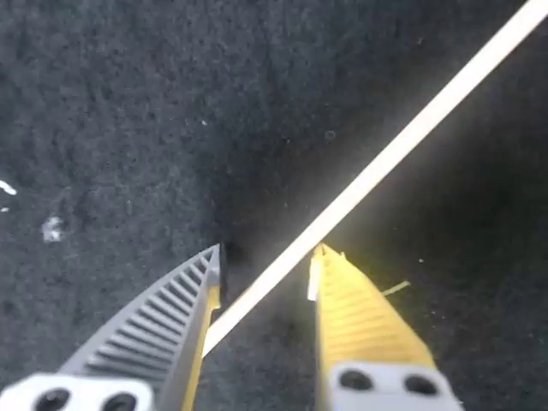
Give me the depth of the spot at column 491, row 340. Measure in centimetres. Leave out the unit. 13.8
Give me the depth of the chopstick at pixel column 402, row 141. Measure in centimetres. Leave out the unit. 11.9
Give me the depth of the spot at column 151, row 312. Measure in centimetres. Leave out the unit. 9.5
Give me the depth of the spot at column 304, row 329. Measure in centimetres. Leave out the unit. 13.8
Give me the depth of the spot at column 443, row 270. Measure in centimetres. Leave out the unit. 13.2
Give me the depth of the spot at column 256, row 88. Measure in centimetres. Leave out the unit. 12.0
